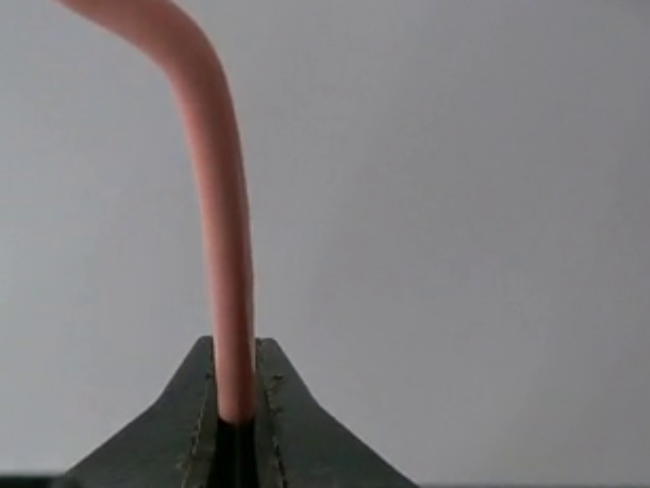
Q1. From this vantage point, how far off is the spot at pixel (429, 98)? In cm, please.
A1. 80.2 cm

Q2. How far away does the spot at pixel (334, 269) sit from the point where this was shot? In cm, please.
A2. 79.1 cm

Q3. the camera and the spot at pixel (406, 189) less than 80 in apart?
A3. yes

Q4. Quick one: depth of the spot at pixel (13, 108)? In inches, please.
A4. 29.5 in

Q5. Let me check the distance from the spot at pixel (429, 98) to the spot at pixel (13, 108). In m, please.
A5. 0.393 m

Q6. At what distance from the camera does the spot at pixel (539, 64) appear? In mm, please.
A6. 815 mm

